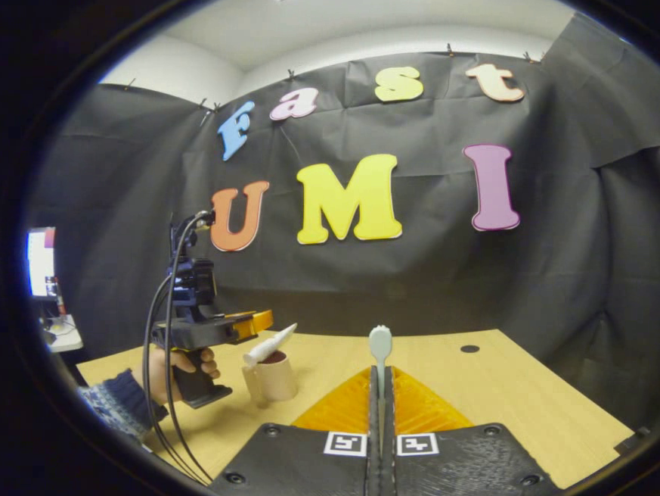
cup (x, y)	(277, 378)
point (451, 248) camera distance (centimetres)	61.3
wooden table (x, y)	(504, 391)
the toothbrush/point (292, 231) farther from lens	point (292, 231)
